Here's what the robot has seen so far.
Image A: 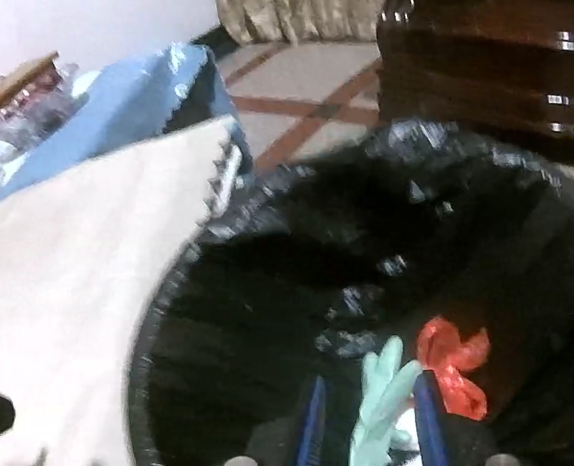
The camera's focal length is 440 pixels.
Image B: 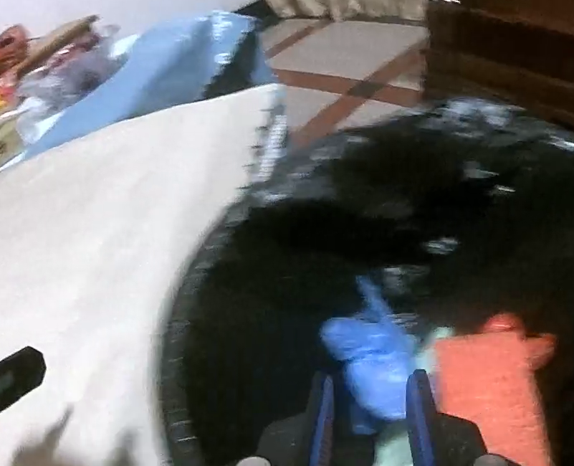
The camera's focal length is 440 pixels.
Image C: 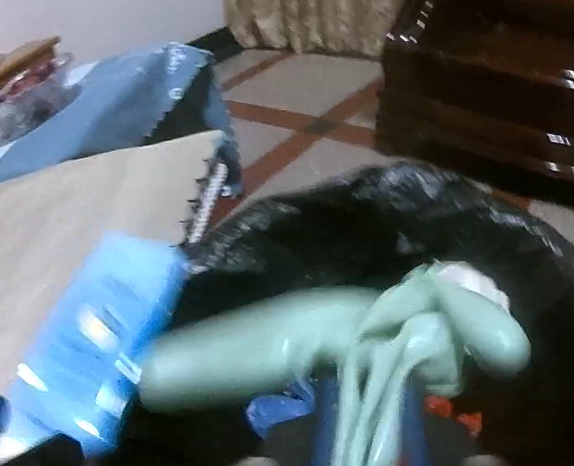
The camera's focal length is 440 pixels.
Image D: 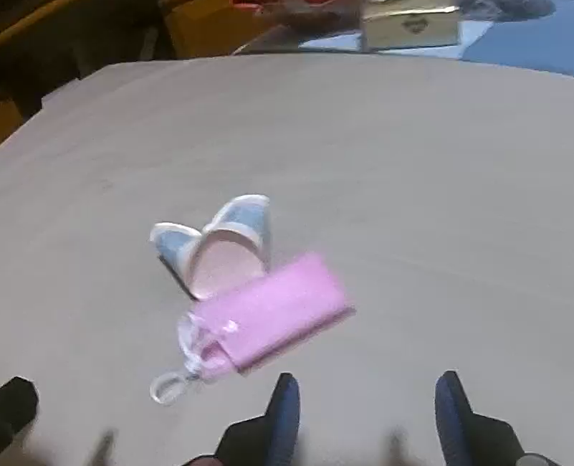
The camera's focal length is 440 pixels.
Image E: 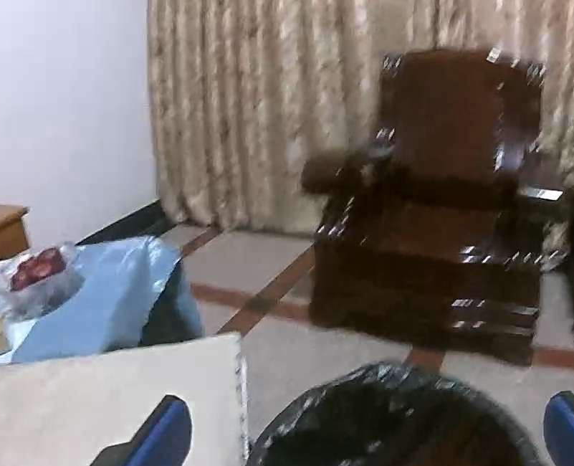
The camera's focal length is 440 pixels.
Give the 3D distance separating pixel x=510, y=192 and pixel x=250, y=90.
148.1 cm
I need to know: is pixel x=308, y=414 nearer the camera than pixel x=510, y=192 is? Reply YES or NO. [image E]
YES
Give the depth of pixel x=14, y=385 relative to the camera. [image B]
15.1 cm
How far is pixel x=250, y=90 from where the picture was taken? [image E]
237.5 cm
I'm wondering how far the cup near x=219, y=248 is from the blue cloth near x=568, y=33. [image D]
56.2 cm
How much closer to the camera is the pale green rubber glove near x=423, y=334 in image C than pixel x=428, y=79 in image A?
101.6 cm
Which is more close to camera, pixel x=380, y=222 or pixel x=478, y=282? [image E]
Pixel x=478, y=282
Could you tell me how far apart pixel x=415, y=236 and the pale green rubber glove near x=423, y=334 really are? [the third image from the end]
19.0 cm
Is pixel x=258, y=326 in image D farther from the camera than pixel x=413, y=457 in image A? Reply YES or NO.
NO
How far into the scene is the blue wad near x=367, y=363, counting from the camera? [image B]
29.3 cm
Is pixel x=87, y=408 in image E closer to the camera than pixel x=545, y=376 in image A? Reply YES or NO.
NO
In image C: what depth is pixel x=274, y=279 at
33.1 cm
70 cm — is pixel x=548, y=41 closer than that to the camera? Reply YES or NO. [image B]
NO
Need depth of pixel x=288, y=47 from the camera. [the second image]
208.7 cm
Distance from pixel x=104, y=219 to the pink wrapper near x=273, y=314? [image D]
24.4 cm
